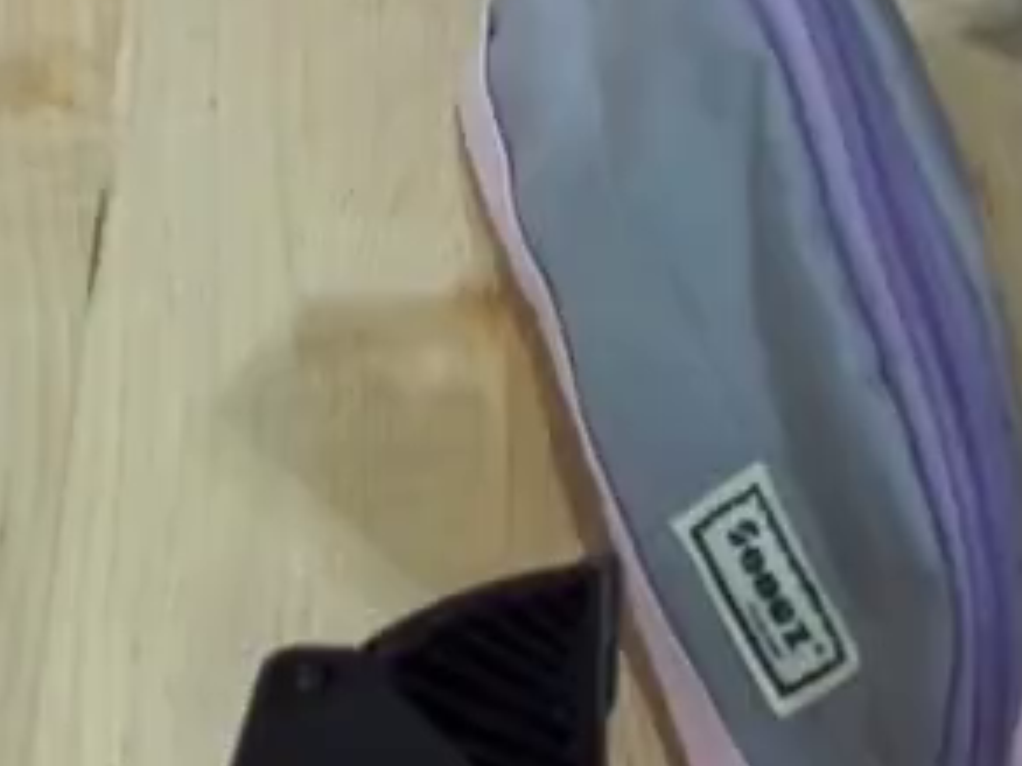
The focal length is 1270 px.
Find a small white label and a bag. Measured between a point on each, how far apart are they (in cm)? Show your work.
Small white label: pixel (799, 652), depth ≈ 20.4 cm
Bag: pixel (722, 183), depth ≈ 21.5 cm
Difference across the image ≈ 7.9 cm
Depth difference = 21.5 - 20.4 = 1.1 cm
Distance = √(difference across the image² + depth difference²) = √(7.9² + 1.1²) = 8.0 cm
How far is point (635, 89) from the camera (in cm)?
23.3
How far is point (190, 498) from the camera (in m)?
0.27
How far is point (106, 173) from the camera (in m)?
0.29
